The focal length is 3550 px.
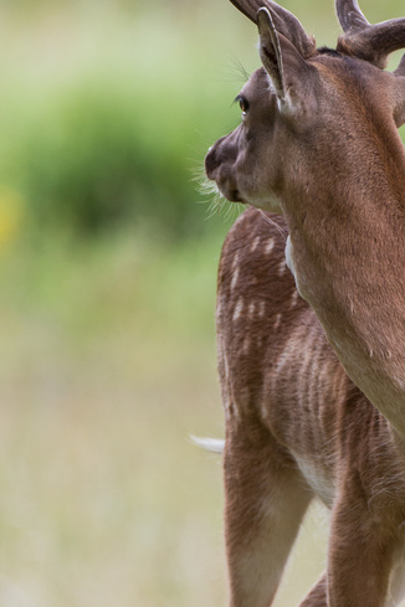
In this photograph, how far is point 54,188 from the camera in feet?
106

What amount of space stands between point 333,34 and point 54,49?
6261 millimetres

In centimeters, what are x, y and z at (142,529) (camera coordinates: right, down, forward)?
(-32, 121, 1899)

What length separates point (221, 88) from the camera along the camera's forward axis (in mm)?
31080

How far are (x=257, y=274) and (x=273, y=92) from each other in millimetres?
2195

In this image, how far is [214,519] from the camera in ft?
65.4

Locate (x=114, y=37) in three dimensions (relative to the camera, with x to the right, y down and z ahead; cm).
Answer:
(-84, -256, 3420)

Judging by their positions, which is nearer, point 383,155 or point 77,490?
point 383,155

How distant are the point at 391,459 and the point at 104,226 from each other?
82.9 feet

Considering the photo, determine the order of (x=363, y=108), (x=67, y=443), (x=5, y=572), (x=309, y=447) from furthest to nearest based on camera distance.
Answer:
(x=67, y=443) → (x=5, y=572) → (x=309, y=447) → (x=363, y=108)

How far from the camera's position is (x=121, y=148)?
32.5 m

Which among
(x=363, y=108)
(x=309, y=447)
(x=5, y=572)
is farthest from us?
(x=5, y=572)

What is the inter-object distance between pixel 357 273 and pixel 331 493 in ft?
4.70

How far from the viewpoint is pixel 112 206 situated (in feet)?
107

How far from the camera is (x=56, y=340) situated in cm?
2833

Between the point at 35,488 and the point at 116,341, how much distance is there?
8055mm

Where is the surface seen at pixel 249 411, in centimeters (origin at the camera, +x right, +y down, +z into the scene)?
(11, 27, 870)

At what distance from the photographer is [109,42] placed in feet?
112

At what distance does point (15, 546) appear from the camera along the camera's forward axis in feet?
59.5

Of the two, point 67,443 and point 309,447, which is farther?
point 67,443

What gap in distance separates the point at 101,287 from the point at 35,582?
12866 millimetres

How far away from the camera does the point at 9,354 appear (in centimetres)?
2733

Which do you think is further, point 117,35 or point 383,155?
point 117,35
